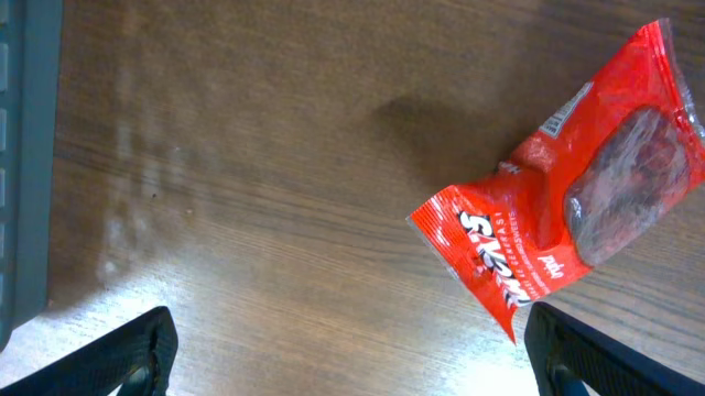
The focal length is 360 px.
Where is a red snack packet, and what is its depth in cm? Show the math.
Pixel: (522, 227)
Endpoints: (543, 126), (636, 235)
Size in the image = sqrt((636 - 543)^2 + (235 - 126)^2) = 143 px
Physical size ≈ 7.5 cm
Depth = focal length * physical size / size in the image = 360 * 7.5 / 143 = 18.9 cm
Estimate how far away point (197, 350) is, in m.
0.288
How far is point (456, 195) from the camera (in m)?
0.185
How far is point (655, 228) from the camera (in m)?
0.227
